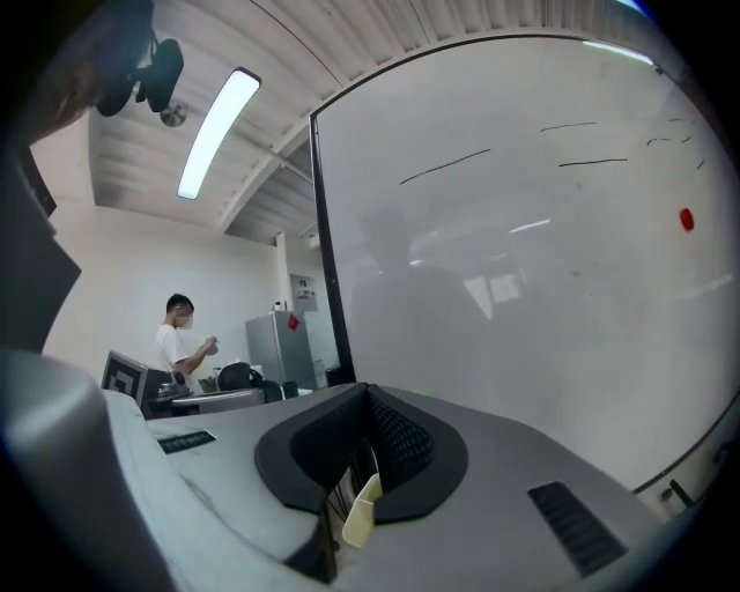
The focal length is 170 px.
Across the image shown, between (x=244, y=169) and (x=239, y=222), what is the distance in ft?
3.60

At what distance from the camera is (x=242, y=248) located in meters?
2.42

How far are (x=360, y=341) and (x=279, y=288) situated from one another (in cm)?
307.5

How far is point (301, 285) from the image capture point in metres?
3.01

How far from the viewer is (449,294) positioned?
182 mm

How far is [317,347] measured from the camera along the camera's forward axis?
2.93 metres

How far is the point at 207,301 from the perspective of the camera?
6.032 ft

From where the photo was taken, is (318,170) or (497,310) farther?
(318,170)

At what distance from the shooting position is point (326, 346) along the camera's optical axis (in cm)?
309.7

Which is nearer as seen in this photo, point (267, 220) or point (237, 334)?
point (237, 334)

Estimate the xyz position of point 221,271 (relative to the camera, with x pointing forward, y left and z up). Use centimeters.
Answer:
(207.5, 215.8, 35.6)

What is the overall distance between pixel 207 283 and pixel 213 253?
472 millimetres

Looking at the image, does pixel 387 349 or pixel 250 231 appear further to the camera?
pixel 250 231

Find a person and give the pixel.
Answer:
(175,338)

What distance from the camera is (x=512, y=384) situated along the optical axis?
0.469ft

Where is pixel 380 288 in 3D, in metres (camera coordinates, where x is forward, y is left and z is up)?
(0.220, -0.013, 0.009)

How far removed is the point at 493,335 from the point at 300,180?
2680 mm

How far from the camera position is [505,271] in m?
0.15
